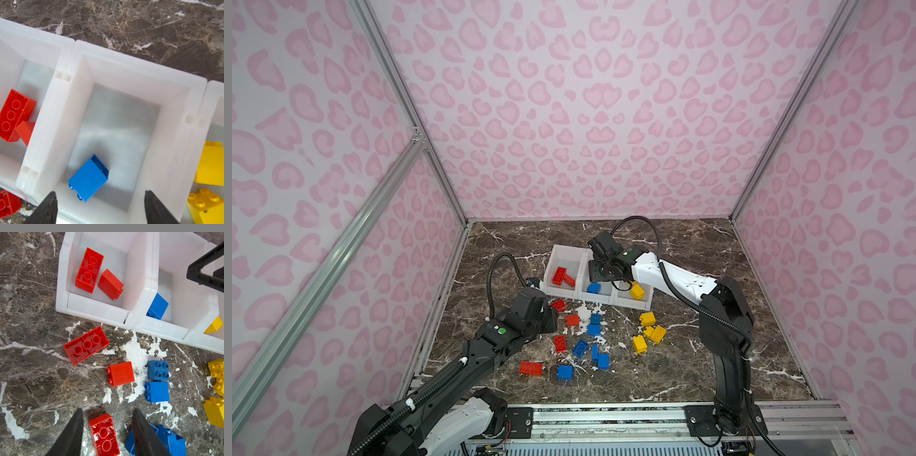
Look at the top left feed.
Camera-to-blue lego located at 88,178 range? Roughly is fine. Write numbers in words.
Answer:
sixteen centimetres
